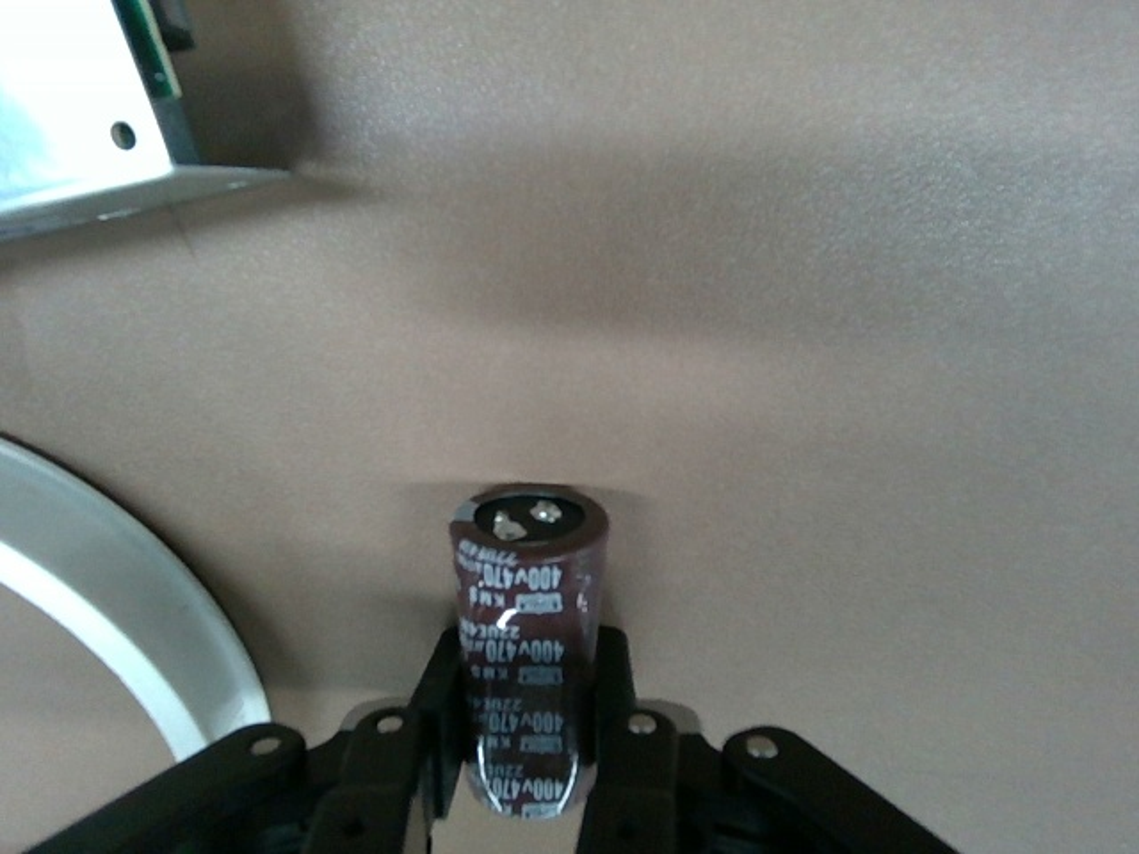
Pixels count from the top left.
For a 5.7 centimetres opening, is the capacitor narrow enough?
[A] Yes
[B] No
[A] Yes
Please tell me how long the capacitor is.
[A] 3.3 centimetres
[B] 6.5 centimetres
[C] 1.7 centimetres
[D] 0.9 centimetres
[B] 6.5 centimetres
